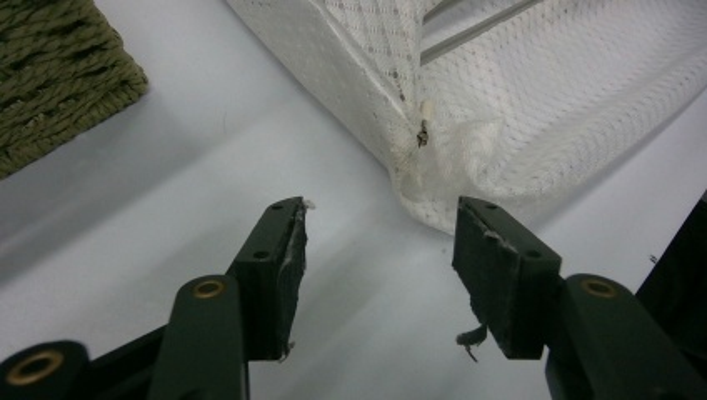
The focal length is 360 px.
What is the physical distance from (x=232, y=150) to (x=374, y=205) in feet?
0.21

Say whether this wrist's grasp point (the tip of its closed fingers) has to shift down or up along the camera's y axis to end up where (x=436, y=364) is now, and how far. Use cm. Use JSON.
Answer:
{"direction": "down", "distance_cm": 5.0}

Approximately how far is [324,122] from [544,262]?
116 mm

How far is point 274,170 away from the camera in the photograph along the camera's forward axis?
15.0 centimetres

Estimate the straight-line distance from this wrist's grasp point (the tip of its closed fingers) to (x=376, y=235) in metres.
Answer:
0.03

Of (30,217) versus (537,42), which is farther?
(537,42)

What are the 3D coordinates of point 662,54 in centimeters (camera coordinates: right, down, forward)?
(17.7, -8.4, 20.5)

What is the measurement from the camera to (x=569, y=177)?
0.527 ft

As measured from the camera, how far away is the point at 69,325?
119 millimetres

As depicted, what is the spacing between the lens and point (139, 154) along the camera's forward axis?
0.15m

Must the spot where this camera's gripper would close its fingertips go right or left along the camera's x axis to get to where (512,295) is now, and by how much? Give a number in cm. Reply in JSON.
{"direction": "right", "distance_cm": 2.2}

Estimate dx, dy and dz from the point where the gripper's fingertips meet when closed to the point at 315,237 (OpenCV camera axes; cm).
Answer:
(-2.4, 0.7, 2.7)

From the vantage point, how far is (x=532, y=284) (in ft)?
0.23

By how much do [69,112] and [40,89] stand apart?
0.041 ft

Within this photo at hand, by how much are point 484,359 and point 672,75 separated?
188mm

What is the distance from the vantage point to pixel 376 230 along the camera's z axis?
0.475ft

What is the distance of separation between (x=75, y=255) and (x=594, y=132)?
0.748 ft

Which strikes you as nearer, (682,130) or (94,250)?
(94,250)

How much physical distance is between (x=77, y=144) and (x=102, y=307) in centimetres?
6.8

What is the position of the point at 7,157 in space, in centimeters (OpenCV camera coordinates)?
(-12.6, -1.6, 13.0)

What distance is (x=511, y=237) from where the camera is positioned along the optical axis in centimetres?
7.8

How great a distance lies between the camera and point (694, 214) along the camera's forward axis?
0.17m

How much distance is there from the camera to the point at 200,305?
0.208ft

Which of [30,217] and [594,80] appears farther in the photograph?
[594,80]

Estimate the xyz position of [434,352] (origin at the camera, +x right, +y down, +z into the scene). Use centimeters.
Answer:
(2.9, 5.4, 12.9)
